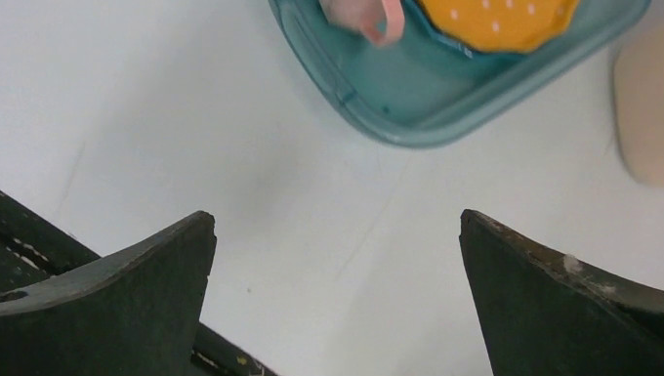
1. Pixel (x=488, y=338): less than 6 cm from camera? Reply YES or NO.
NO
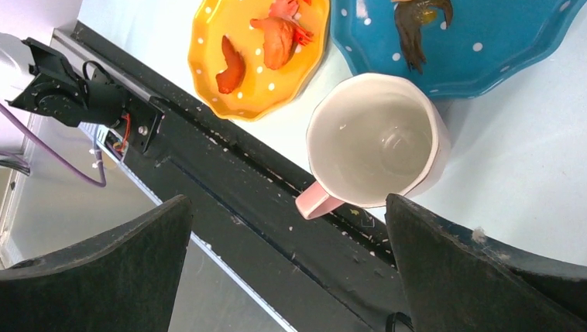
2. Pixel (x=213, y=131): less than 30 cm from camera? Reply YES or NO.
NO
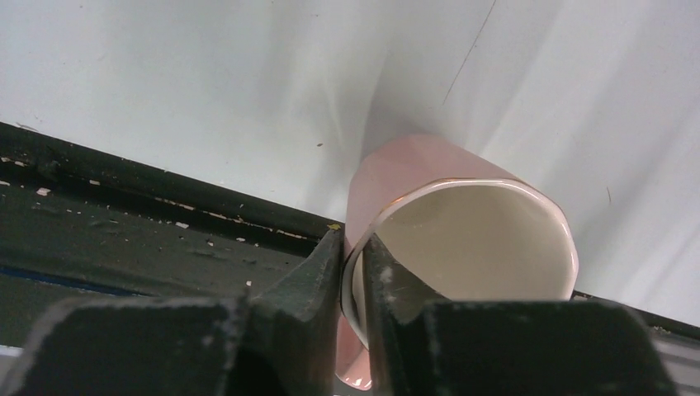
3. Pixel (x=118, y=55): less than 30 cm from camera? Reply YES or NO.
YES
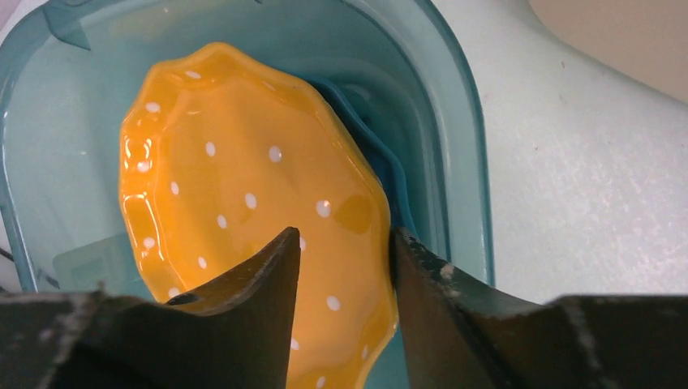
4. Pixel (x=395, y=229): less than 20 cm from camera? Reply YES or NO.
YES
